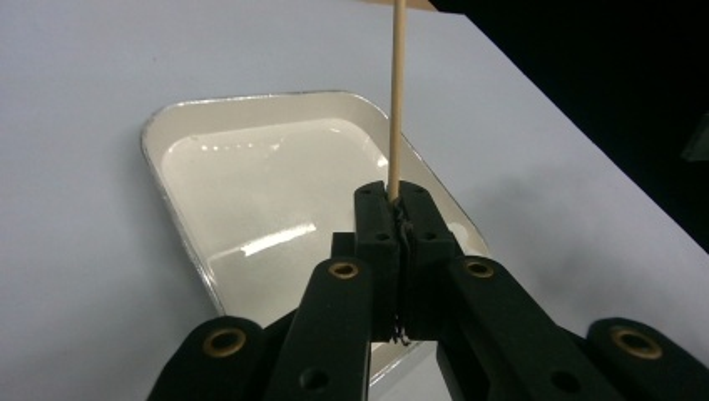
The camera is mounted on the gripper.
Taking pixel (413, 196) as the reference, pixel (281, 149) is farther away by 105 millimeters.
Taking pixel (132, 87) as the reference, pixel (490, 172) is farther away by 111 millimeters.
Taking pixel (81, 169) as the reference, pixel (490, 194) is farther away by 129 millimeters.
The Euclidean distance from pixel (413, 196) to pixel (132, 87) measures 168 millimeters.
